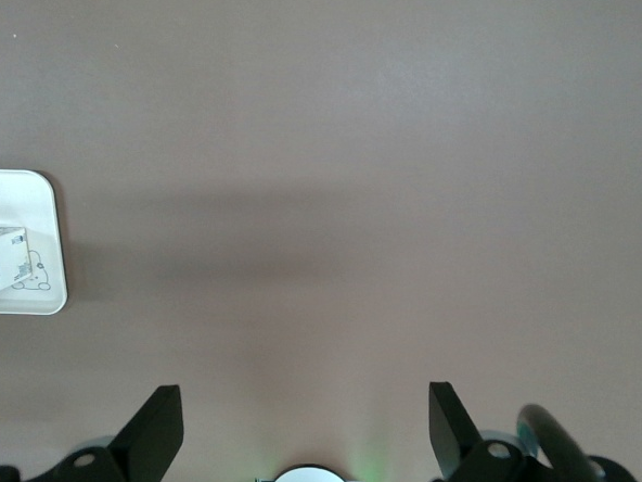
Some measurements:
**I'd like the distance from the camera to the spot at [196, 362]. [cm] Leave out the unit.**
67.1

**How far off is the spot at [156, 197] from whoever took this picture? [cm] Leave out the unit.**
60.5

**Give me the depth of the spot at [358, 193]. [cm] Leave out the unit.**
58.6

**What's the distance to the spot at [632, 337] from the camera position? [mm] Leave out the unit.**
617

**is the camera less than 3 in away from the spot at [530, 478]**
No.

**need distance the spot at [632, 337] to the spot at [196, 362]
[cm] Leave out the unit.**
67.2

